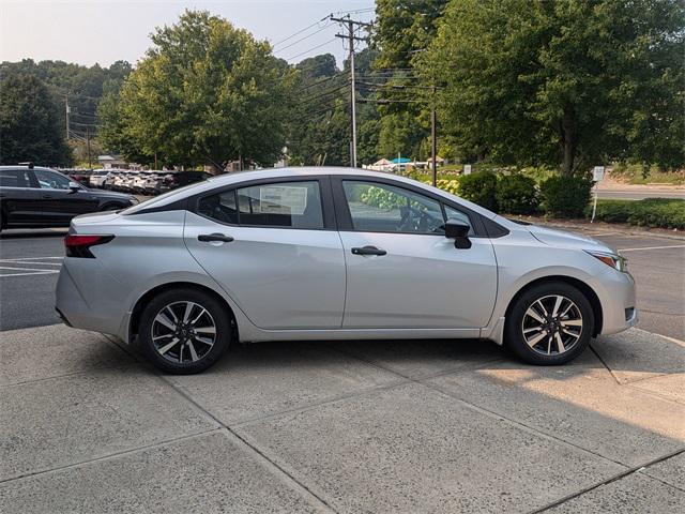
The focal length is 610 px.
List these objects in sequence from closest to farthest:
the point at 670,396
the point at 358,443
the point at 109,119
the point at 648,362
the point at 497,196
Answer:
the point at 358,443, the point at 670,396, the point at 648,362, the point at 497,196, the point at 109,119

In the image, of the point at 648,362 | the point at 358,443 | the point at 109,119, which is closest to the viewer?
the point at 358,443

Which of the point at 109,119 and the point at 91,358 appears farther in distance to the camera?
the point at 109,119

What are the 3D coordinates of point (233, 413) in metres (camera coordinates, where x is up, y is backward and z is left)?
(-1.00, -3.90, 0.69)

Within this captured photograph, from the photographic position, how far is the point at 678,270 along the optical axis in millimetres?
10617

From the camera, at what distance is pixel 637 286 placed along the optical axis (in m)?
8.94

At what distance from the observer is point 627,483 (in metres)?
3.09

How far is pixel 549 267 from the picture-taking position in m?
4.77

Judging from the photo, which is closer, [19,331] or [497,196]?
[19,331]

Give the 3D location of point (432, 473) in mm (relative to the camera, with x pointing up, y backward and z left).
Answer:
(-1118, -3160, -467)

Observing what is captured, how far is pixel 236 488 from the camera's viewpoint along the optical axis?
3.00 metres

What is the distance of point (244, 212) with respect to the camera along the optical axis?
4.73 metres

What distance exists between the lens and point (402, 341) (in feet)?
18.1

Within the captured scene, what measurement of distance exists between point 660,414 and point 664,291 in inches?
206

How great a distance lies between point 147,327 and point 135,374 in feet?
1.35

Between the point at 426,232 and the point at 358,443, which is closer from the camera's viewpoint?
the point at 358,443

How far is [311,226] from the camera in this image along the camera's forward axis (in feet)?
15.4

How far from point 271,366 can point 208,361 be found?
522mm

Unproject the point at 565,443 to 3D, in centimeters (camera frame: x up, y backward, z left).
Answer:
(-107, -352, -128)

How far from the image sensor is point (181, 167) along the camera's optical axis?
159 feet

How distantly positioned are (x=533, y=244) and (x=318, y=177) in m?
1.78

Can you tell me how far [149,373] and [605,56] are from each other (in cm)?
1683

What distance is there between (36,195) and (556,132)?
52.9ft
